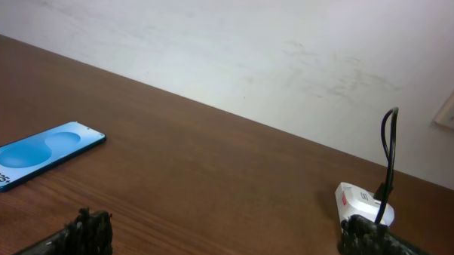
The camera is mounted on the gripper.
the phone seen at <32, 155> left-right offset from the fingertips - left: 26.7 centimetres
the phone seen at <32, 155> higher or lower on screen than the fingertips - higher
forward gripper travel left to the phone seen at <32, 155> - 21.0 centimetres
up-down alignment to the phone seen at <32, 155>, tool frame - down: 8.8 centimetres
